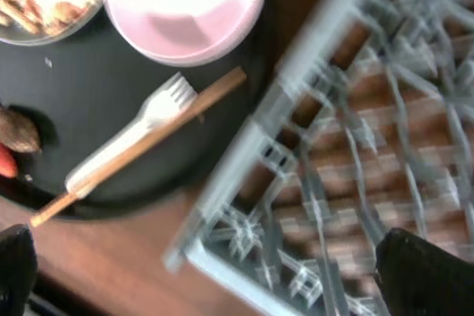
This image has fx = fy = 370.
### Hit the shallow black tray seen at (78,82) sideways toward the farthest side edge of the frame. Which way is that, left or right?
right

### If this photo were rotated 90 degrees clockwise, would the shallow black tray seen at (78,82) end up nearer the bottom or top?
top

